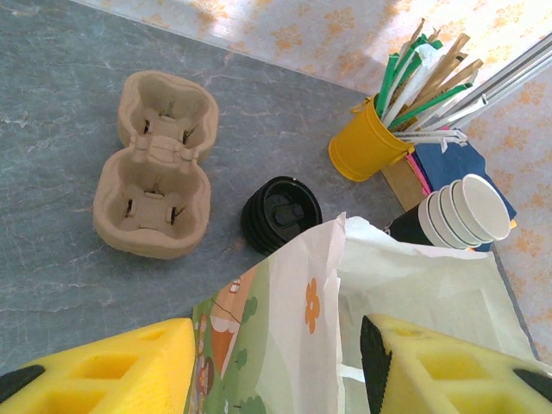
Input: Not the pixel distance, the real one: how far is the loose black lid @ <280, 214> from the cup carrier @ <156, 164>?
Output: 0.153m
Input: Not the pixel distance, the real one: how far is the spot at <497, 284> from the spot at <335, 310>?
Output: 0.116m
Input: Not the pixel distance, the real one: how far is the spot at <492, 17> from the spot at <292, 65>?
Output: 0.371m
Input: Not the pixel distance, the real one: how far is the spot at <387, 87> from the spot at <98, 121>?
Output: 0.372m
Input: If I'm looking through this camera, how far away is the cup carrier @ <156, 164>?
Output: 0.345m
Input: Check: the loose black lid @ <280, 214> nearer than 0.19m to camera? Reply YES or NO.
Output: NO
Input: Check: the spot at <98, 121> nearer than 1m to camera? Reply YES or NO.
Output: YES
